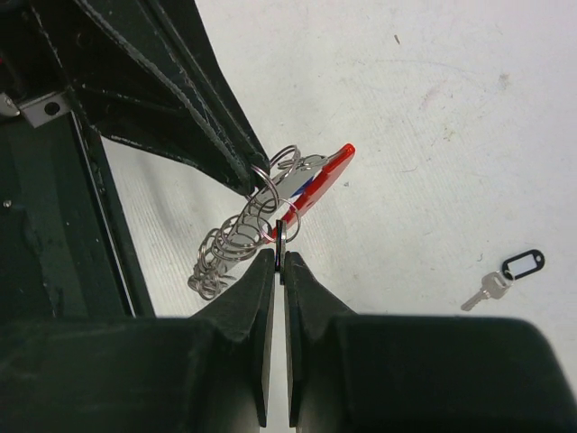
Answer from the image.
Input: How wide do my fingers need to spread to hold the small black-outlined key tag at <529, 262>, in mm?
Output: 21 millimeters
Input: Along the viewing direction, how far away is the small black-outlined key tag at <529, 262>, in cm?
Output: 35.6 centimeters
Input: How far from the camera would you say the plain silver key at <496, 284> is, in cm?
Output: 35.2 centimeters
